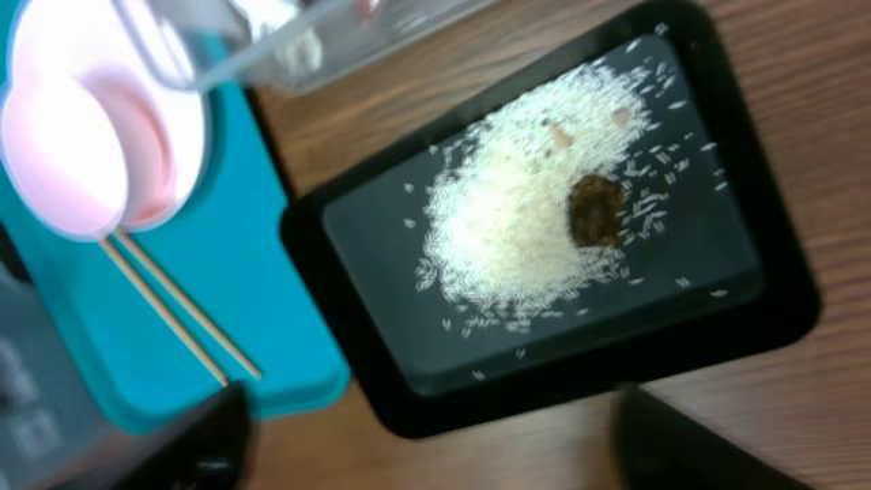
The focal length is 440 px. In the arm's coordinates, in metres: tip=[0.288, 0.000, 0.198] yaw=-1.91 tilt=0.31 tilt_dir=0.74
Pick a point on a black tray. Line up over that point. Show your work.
Black tray: pixel (445, 381)
Where the gripper would land: (519, 213)
Error right in the image ~ -0.046 m
Error up in the image ~ -0.134 m
Image right, in the arm's axes = (cos(yaw), sin(yaw)) = (cos(-1.91), sin(-1.91)) = (-0.333, -0.943)
Image up, in the arm's axes = (-sin(yaw), cos(yaw)) = (0.943, -0.333)
Move = error right * image right + error up * image up = -0.046 * (-0.333, -0.943) + (-0.134) * (0.943, -0.333) = (-0.111, 0.088) m
Target = tip + move = (0.288, 0.000) + (-0.111, 0.088) = (0.177, 0.088) m
Distance to move = sqrt((-0.111)**2 + 0.088**2) = 0.142 m
Lined up already (within 0.02 m)? 0.142 >= 0.02, so no
